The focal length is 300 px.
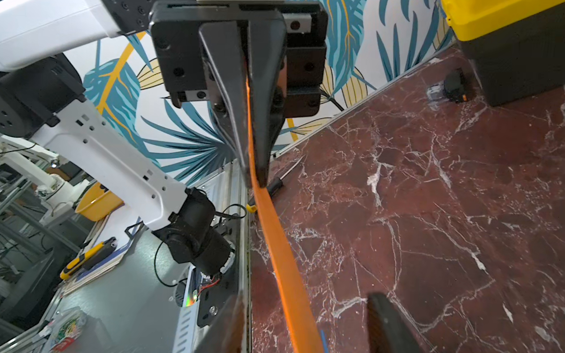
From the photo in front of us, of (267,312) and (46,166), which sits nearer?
(267,312)

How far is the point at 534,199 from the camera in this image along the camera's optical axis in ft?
1.12

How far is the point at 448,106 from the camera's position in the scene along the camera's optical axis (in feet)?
1.68

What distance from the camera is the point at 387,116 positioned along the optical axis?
0.59 metres

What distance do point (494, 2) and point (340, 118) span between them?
374mm

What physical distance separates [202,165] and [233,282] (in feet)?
1.29

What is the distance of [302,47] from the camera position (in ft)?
0.61

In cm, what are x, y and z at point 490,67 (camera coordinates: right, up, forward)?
(30.2, 14.7, 40.2)

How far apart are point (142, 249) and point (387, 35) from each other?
2.496 ft

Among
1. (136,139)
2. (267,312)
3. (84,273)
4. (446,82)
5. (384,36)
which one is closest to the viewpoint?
(267,312)

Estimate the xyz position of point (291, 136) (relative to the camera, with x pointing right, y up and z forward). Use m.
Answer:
(0.027, 0.102, 0.799)

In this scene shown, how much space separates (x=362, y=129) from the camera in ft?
2.00

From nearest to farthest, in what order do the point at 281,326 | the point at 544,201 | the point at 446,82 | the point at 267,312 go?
the point at 544,201 → the point at 281,326 → the point at 267,312 → the point at 446,82

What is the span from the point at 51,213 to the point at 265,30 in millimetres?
1447

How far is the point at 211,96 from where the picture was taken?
18.0 centimetres

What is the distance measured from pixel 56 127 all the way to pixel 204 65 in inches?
12.12

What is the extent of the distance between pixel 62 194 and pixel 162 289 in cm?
89.4

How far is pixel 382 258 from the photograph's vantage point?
1.345ft

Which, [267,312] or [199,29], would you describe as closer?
[199,29]

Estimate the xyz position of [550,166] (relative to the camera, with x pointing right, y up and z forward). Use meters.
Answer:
(0.331, 0.011, 0.351)

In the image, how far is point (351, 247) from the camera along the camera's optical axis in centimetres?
44.9

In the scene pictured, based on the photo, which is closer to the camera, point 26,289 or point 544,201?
point 544,201

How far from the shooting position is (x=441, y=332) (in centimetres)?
32.2
